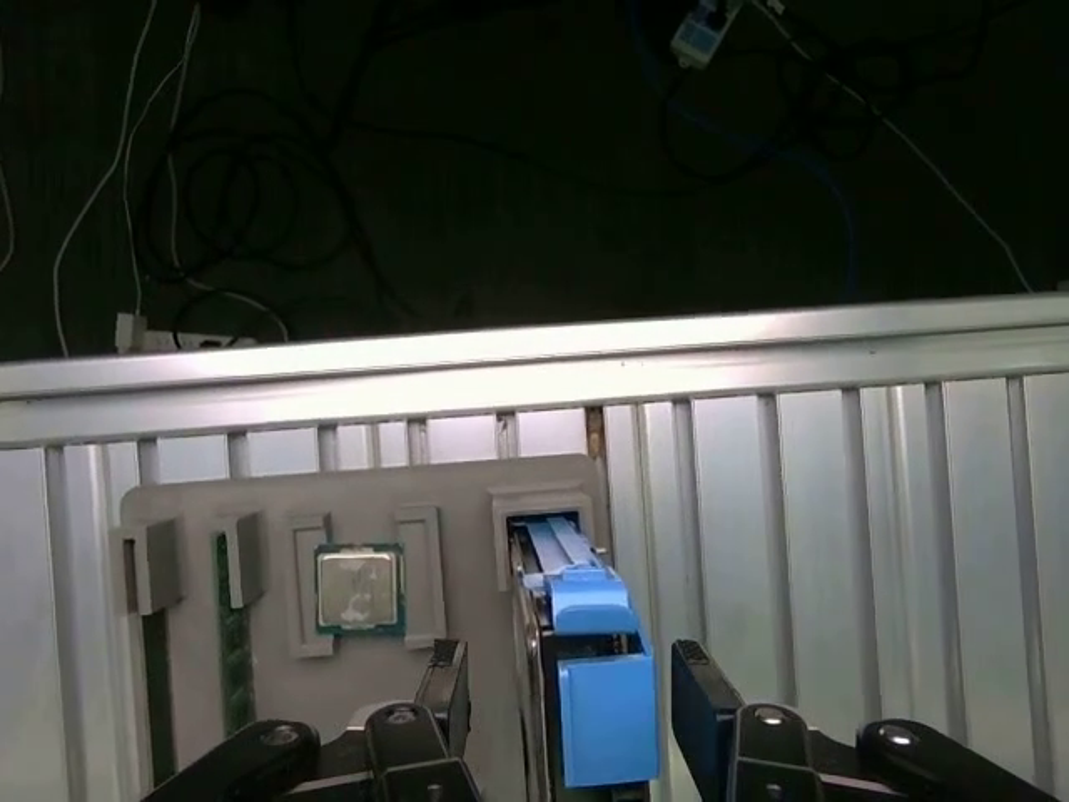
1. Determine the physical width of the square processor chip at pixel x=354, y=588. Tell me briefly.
About 3.6 cm, judging by the image.
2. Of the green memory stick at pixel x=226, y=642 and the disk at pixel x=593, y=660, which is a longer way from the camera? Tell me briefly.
It would be the green memory stick.
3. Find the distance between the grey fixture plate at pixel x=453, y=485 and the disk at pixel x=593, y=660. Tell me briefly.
approx 15.8 cm
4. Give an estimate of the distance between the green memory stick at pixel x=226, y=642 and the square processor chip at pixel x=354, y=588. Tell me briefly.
About 5.2 cm.
